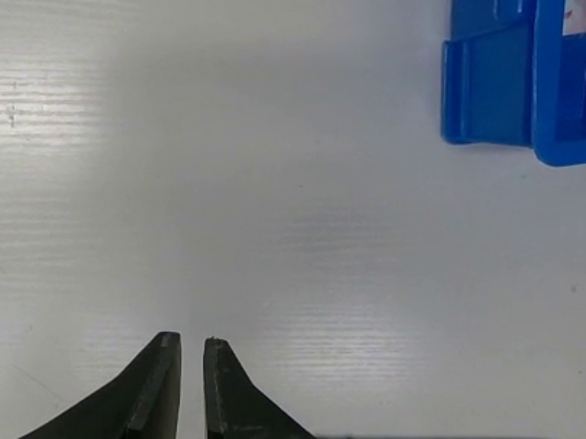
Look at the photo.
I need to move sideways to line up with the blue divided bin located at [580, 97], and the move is 213 mm to the right.
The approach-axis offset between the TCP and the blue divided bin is 204 mm.
